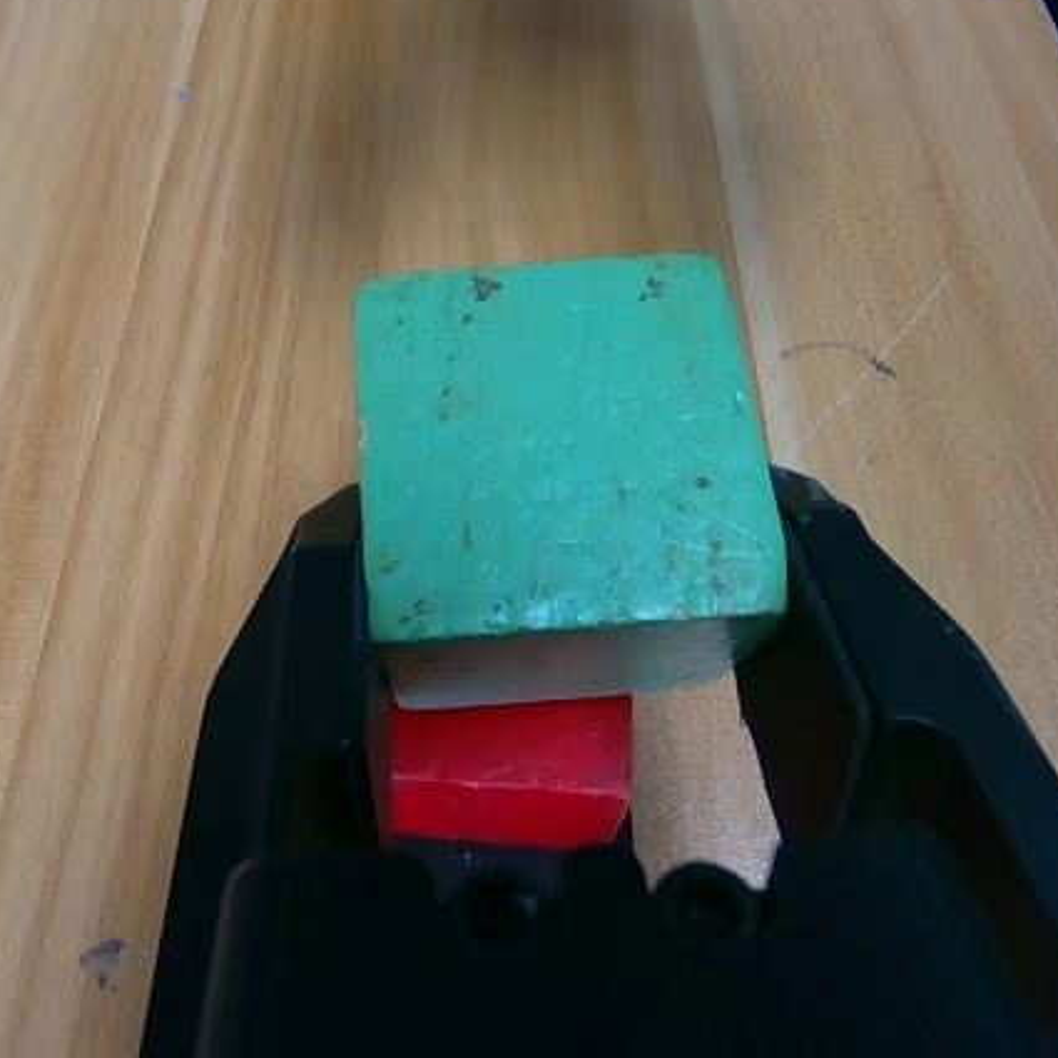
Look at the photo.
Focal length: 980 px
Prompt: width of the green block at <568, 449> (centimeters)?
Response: 3.9 cm.

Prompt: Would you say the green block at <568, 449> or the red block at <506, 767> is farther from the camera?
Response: The red block.

